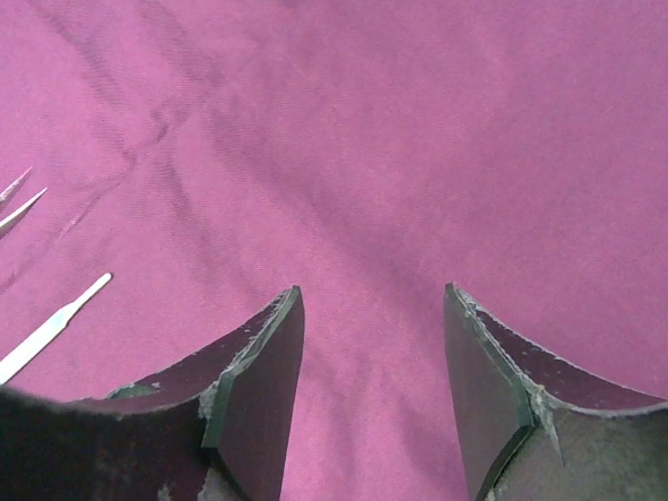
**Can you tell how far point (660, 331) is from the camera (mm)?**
210 millimeters

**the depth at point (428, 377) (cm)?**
22.6 centimeters

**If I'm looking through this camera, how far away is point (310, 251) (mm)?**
249 millimeters

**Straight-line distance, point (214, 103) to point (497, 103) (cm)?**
15.4 centimeters

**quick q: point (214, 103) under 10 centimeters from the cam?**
nope

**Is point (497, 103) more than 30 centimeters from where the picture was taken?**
nope

